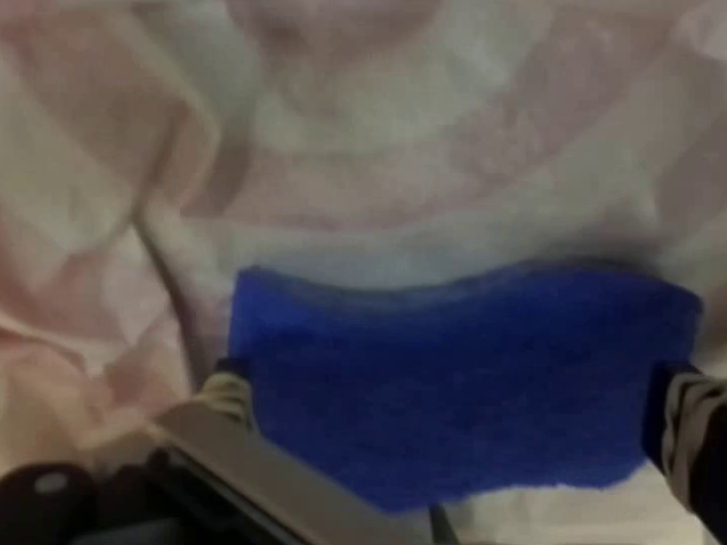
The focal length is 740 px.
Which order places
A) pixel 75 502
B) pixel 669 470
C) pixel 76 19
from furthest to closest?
1. pixel 669 470
2. pixel 76 19
3. pixel 75 502

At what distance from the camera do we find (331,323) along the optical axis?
165mm

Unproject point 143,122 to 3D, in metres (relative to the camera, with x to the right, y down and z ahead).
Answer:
(-0.045, -0.031, 0.147)

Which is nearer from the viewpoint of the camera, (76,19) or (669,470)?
(76,19)

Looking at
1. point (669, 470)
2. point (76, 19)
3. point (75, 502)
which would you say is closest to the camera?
point (75, 502)

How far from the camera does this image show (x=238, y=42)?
13.9cm

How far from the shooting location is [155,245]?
16.5 centimetres

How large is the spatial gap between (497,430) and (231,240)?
0.251 feet

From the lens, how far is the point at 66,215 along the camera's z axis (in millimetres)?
156

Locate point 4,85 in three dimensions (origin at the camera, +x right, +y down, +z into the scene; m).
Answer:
(-0.069, -0.036, 0.137)

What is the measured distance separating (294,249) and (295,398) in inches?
1.35

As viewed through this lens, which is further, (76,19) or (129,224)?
(129,224)

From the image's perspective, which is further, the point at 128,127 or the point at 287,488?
the point at 128,127

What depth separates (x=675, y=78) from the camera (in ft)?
0.50

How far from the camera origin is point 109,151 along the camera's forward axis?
0.15m

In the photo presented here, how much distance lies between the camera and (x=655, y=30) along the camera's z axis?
5.75 inches

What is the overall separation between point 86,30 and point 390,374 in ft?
0.31

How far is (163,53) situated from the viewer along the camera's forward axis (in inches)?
5.44

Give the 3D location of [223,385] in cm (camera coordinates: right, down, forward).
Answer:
(-2.7, 2.1, 13.8)

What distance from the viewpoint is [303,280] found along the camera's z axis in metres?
0.17

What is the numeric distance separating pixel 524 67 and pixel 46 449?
149 millimetres

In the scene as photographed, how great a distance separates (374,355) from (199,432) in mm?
61

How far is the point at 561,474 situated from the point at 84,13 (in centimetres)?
14.6
